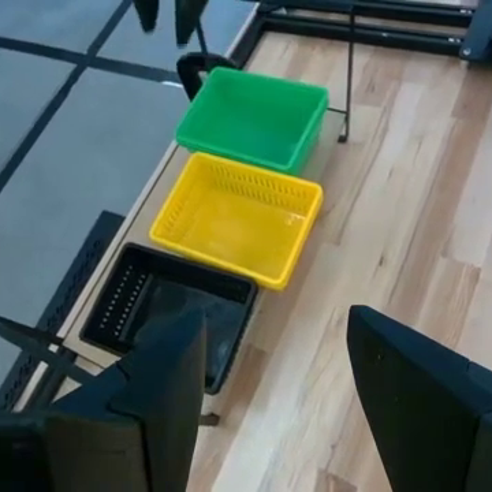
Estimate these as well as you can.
To center on the yellow basket near (235, 219), the arm must translate left.
Centering the tool tip on the black basket near (159, 284) calls for a sideways translation of 0.10 m to the left.
